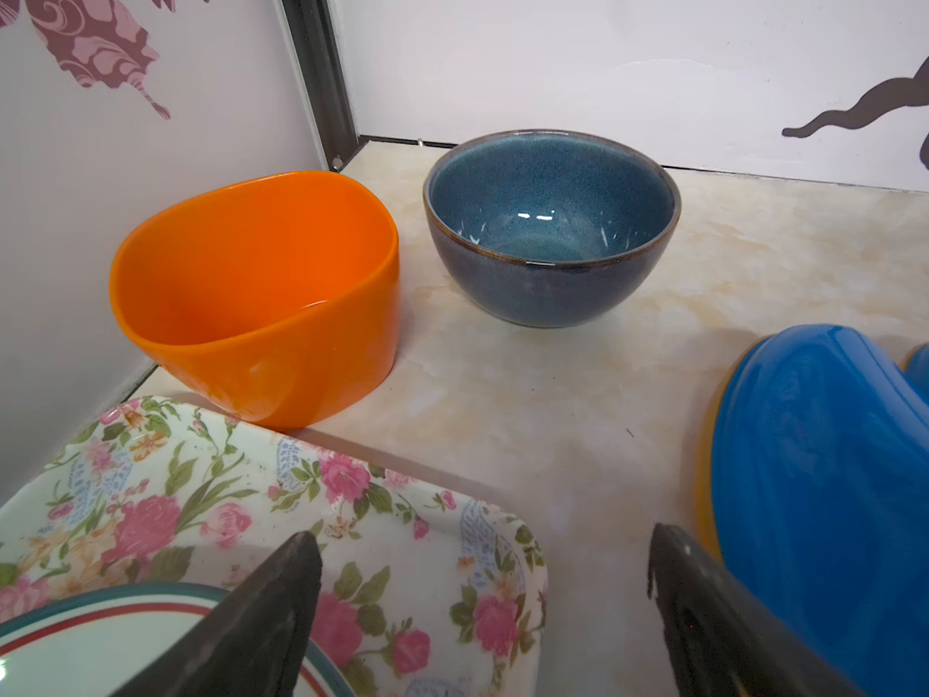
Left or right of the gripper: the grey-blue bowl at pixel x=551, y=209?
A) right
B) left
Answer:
A)
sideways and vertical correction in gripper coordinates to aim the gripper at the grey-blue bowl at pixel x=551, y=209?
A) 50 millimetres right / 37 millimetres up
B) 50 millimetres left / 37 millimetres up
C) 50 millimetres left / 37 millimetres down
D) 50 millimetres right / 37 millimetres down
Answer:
A)
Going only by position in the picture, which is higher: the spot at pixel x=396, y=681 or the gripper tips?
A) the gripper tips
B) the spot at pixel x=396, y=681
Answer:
A)
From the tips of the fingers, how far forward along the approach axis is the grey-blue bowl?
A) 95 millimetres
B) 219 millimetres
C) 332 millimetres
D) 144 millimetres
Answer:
B)
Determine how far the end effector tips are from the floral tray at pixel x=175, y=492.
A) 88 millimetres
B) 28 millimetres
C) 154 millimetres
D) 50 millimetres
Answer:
C)
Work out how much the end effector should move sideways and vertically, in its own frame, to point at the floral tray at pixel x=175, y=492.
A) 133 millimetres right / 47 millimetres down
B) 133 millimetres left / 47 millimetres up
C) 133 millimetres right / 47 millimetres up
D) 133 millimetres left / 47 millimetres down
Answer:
D)
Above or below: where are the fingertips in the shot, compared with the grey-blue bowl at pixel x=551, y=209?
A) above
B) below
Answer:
B)
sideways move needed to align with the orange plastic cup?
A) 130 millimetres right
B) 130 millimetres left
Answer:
B)
